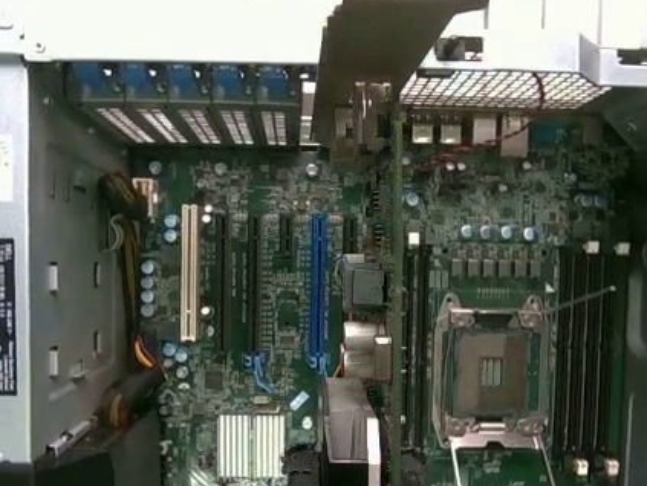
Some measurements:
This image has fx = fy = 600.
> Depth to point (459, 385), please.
39.1 centimetres.
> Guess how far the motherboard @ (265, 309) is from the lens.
38.9 centimetres.
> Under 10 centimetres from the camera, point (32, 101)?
Nope.
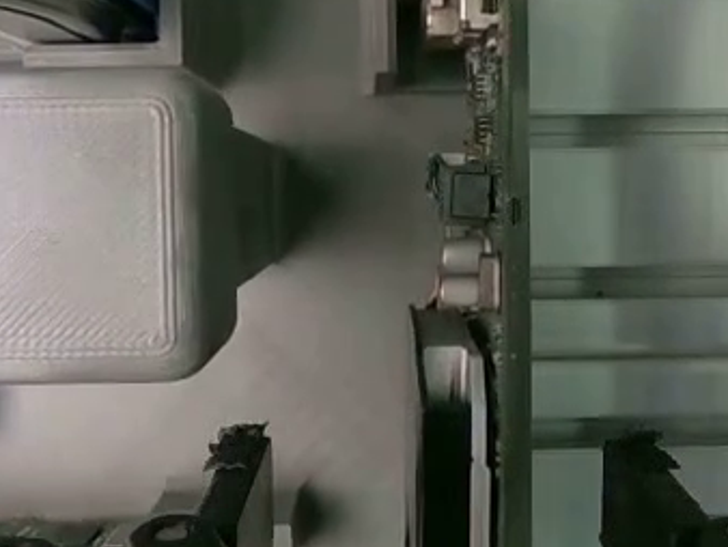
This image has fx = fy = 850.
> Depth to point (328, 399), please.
22.1 centimetres.
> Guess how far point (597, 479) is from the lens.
22.7 centimetres.
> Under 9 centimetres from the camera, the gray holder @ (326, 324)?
Nope.
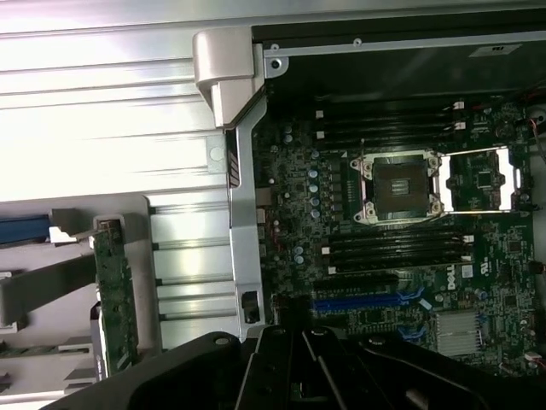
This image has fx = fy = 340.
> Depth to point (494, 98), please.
35.2 centimetres.
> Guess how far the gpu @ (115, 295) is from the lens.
30.8 centimetres.
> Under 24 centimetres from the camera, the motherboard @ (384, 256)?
Nope.
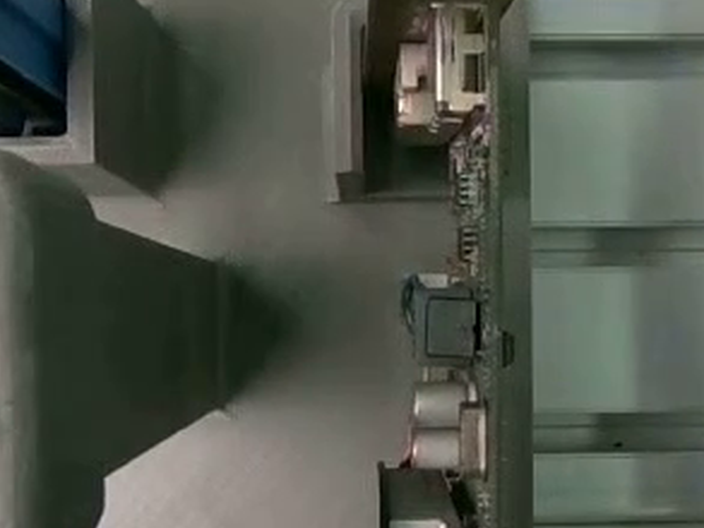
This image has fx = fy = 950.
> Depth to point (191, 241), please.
19.8 centimetres.
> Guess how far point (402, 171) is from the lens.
19.3 centimetres.
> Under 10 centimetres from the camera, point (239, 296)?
Nope.
